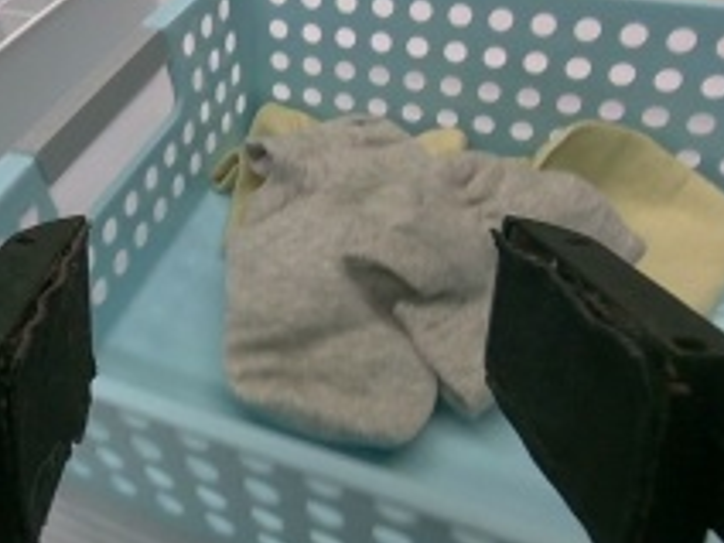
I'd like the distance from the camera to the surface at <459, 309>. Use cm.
24.9 centimeters
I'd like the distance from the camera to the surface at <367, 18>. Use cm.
29.7 centimeters
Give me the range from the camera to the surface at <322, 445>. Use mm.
232 millimeters
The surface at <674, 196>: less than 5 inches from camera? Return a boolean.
false
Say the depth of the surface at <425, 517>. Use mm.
149 millimeters
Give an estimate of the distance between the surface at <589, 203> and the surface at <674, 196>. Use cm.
6.3 centimeters
